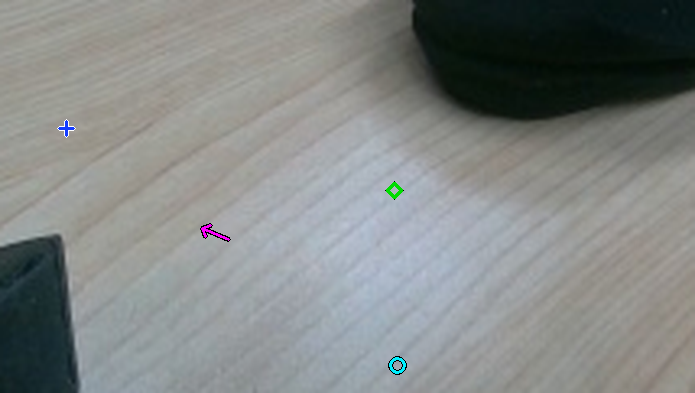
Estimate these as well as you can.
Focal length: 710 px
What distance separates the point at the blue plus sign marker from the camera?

The point at the blue plus sign marker sits about 6.5 in away.

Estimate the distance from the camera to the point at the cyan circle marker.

Around 5.4 in.

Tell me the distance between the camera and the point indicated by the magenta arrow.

The depth is 6.0 in.

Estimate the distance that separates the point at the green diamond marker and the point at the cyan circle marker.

That's roughly 1.8 in.

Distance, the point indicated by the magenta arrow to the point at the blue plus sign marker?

Looks like 1.7 in.

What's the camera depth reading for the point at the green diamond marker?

The camera is 6.6 in from the point at the green diamond marker.

